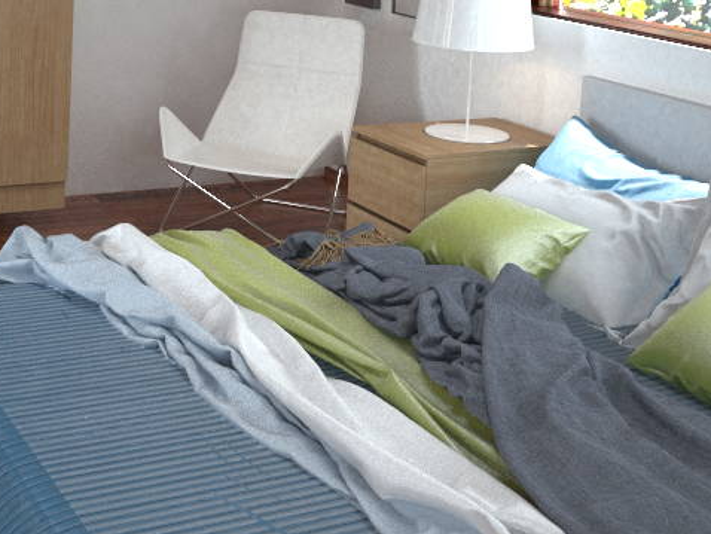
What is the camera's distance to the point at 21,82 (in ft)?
14.5

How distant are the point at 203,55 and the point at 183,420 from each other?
297 centimetres

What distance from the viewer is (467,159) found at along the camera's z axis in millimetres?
4194

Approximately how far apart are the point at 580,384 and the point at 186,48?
10.2 ft

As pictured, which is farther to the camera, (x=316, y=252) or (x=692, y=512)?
(x=316, y=252)

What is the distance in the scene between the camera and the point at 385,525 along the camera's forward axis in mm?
2311

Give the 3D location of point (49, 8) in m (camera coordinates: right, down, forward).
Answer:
(-1.06, -0.87, 4.38)

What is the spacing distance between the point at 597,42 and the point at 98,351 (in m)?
2.12

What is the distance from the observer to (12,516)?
2.33m

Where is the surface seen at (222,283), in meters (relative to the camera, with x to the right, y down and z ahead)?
(-0.32, 0.04, 3.21)

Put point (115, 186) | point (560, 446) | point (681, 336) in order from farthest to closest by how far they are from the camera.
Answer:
1. point (115, 186)
2. point (681, 336)
3. point (560, 446)

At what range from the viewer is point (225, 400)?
2.75 meters

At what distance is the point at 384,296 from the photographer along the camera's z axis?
3.14 meters

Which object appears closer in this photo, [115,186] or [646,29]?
[646,29]

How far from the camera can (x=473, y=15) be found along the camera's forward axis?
413 cm

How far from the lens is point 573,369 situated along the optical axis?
105 inches

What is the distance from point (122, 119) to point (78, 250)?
2.06m

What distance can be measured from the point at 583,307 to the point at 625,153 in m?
0.93

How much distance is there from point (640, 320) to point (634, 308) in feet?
0.11

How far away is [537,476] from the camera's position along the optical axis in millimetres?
2341

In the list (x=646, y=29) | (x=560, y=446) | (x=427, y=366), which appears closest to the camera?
(x=560, y=446)

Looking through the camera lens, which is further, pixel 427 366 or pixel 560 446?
pixel 427 366

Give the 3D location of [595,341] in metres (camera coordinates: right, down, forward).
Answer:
(0.57, 0.16, 3.29)
